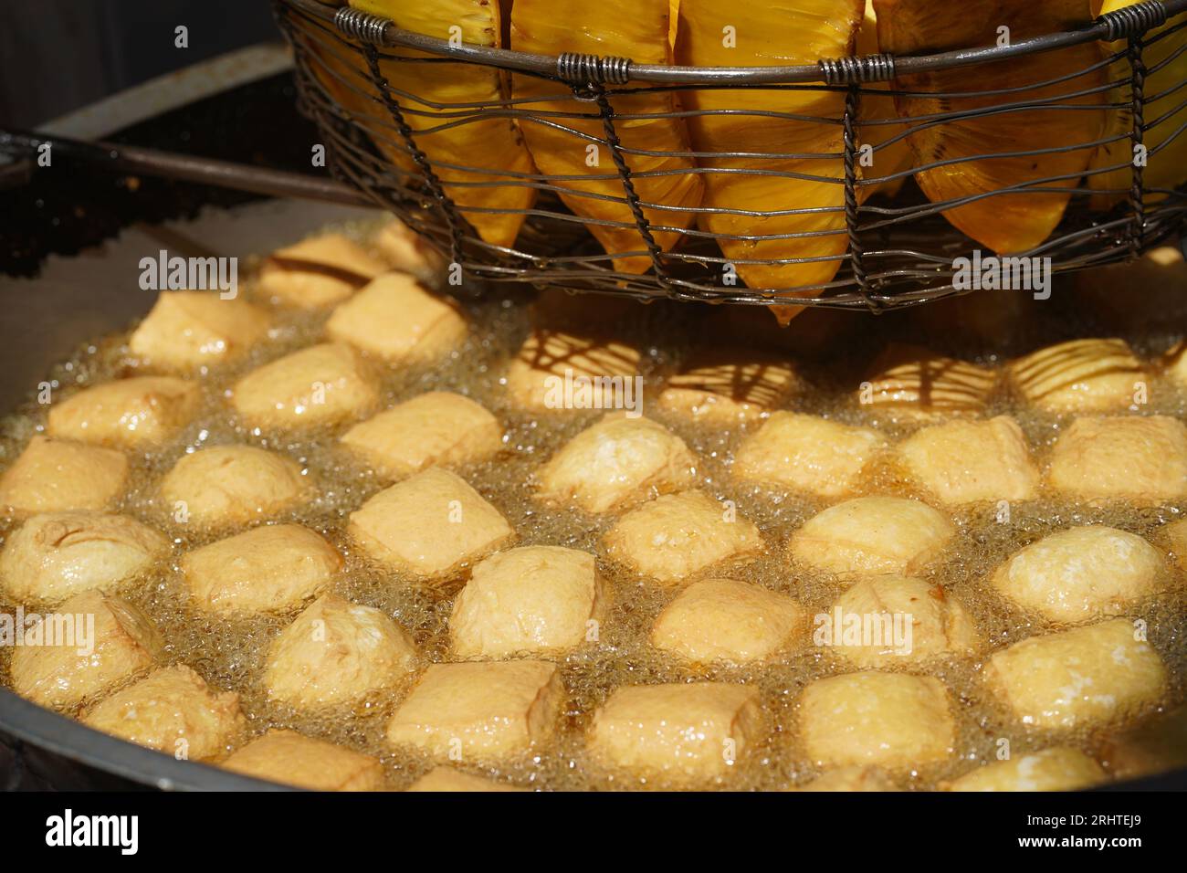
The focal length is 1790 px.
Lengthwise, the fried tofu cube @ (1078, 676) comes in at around 5.0 centimeters.
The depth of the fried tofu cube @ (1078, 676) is 50.7 centimeters.
